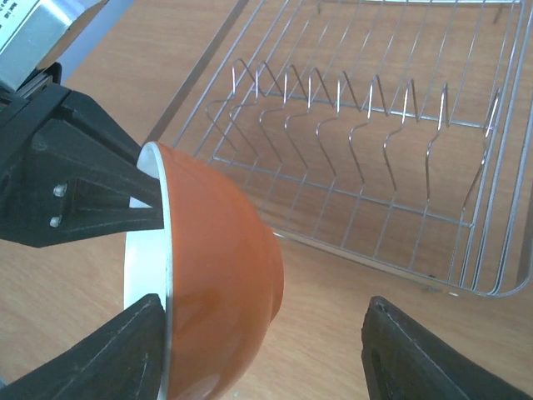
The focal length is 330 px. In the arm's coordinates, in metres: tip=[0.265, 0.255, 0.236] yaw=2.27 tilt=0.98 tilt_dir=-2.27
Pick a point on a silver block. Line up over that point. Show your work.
Silver block: at (37, 29)
Spot straight below the gripper: (331, 358)
Offset right in the picture ≈ -0.060 m
Offset up in the picture ≈ 0.076 m
Picture right, in the arm's axes = (cos(yaw), sin(yaw)) = (cos(2.27), sin(2.27)) = (-0.644, 0.765)
Picture up, in the arm's axes = (-sin(yaw), cos(yaw)) = (-0.765, -0.644)
Move = offset right · picture right + offset up · picture up = -0.060 · (-0.644, 0.765) + 0.076 · (-0.765, -0.644) = (-0.019, -0.095) m
Goal = tip + move = (0.265, 0.255) + (-0.019, -0.095) = (0.246, 0.160) m
Distance to move = √((-0.019)² + (-0.095)²) = 0.097 m
Lined up before the move (within 0.02 m)? 0.097 ≥ 0.02, so no
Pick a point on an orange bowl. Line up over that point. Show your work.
Orange bowl: at (221, 250)
Spot straight below the gripper: (331, 358)
Offset right in the picture ≈ -0.013 m
Offset up in the picture ≈ 0.019 m
Picture right, in the arm's axes = (cos(yaw), sin(yaw)) = (cos(2.27), sin(2.27)) = (-0.644, 0.765)
Picture up, in the arm's axes = (-sin(yaw), cos(yaw)) = (-0.765, -0.644)
Move = offset right · picture right + offset up · picture up = -0.013 · (-0.644, 0.765) + 0.019 · (-0.765, -0.644) = (-0.006, -0.022) m
Goal = tip + move = (0.265, 0.255) + (-0.006, -0.022) = (0.259, 0.233) m
Distance to move = √((-0.006)² + (-0.022)²) = 0.023 m
Lined up before the move (within 0.02 m)? 0.023 ≥ 0.02, so no
